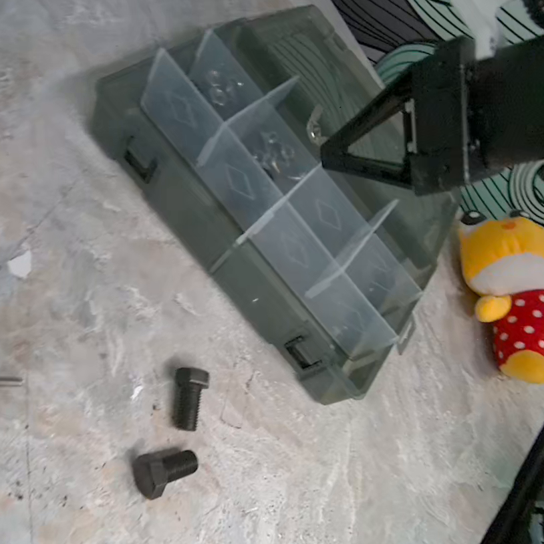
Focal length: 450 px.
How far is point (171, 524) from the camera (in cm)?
29.8
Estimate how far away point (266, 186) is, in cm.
36.5
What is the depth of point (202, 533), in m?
0.305
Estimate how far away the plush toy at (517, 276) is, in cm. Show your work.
Physical size ≈ 17.3 cm
Edge pixels: (504, 220), (543, 382)
Size in the image = √((543 - 504)² + (382 - 220)²) = 167 px
Depth = focal length · physical size / size in the image = 450 · 17.3 / 167 = 46.6 cm
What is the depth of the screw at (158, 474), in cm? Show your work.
Physical size ≈ 4.2 cm
Edge pixels: (135, 479), (197, 467)
Size in the image = √((197 - 135)² + (479 - 467)²) = 63 px
Depth = focal length · physical size / size in the image = 450 · 4.2 / 63 = 30.0 cm
